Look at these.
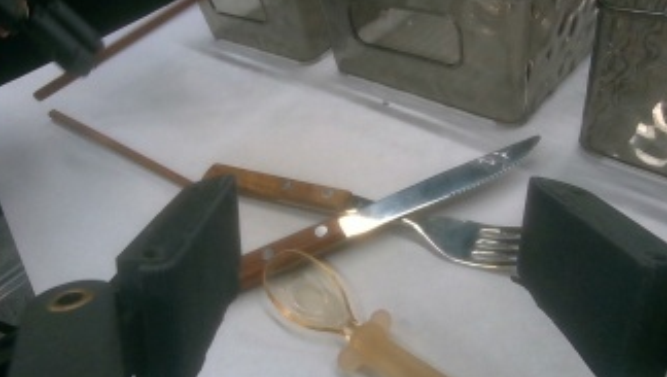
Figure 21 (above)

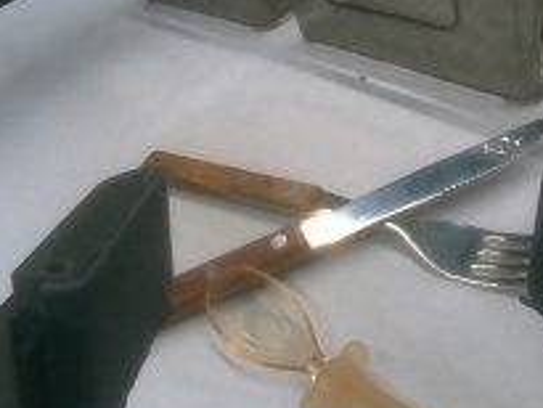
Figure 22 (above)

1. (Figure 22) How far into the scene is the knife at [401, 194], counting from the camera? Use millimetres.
Somewhere near 215 mm.
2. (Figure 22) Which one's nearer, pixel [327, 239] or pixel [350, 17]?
Pixel [327, 239] is in front.
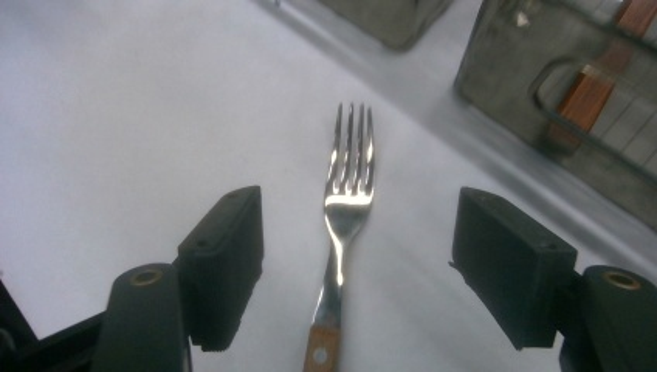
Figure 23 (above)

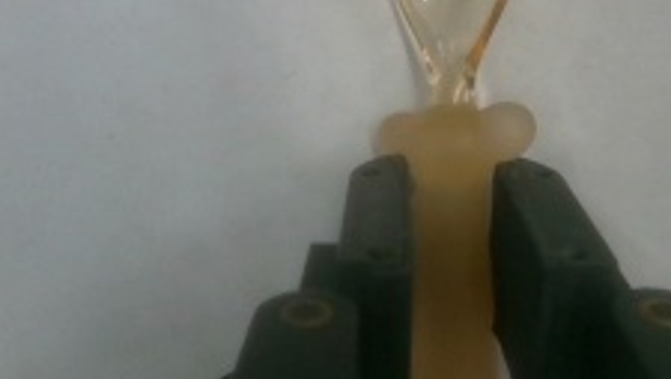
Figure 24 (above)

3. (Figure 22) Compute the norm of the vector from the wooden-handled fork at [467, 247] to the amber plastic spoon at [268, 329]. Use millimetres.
Just about 76 mm.
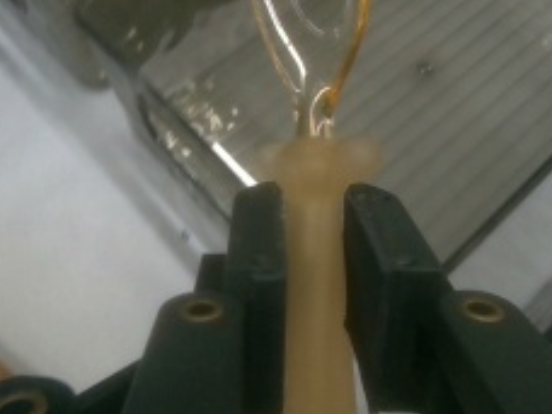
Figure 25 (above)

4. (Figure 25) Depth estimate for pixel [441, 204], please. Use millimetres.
Looks like 233 mm.
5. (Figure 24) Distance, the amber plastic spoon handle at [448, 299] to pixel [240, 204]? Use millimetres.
My estimate is 42 mm.
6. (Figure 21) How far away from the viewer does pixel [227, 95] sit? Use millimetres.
Somewhere near 354 mm.
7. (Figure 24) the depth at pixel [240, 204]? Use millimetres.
It's about 113 mm away.
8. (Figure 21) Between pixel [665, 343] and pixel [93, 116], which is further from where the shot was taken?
Pixel [93, 116], it's more distant.
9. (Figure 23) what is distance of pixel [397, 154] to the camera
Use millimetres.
173 mm or so.
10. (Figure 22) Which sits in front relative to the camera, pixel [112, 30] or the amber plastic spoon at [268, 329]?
Looks like the amber plastic spoon at [268, 329].
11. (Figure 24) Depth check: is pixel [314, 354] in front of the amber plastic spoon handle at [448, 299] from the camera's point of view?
Yep.
